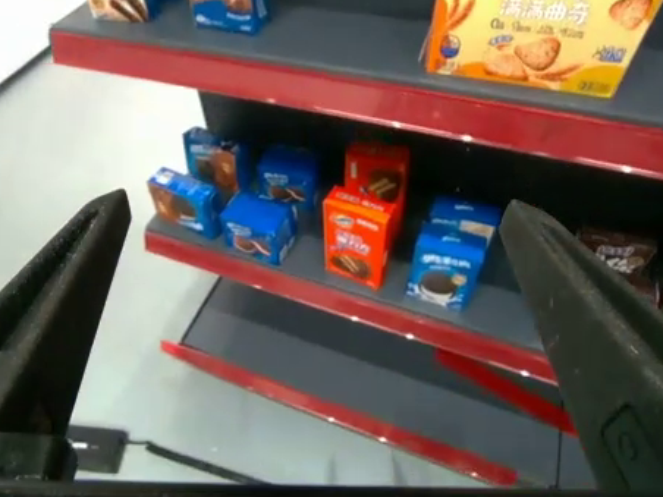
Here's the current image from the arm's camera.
Planning a pinch grasp on the orange carton located at (357,216): how wide is it? A rough figure will do.
=> approx. 4 inches
